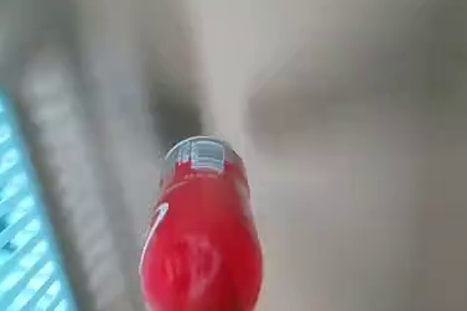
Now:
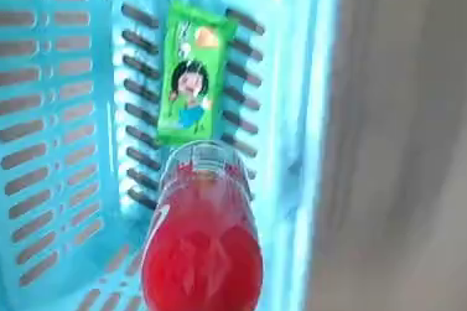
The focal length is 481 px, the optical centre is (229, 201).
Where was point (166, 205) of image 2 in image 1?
moved
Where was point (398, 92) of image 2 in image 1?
[141, 174]
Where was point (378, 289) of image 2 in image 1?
out of view
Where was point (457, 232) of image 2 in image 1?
[260, 304]
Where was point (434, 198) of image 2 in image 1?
hidden
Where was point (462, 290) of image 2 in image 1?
out of view
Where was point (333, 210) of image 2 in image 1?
[130, 302]
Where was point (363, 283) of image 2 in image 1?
out of view
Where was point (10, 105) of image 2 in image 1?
out of view
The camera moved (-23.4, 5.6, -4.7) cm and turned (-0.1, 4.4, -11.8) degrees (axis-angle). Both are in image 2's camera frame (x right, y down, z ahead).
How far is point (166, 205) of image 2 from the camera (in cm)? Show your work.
Same point in image 1: it moved, so can't triangulate
Estimated depth ≈ 20.5 cm
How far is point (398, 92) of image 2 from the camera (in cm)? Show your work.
Same point in image 1: (141, 174)
Lens distortion: small
With the camera's turn undone = (141, 174) rotated by (0.1, -4.4, 11.8) degrees = (110, 151)
Shift in x = 110 - 398 = -288 px
Pixels from centre = 110 - 229 = -119 px
Depth = (focal length · move right - pixels from centre · move ahead) / shift = (481 · (-23.4) - (-119) · (-4.7)) / (-288) = (-11255.4 - 559.3) / (-288) = -11814.7 / (-288) = 41.0 cm
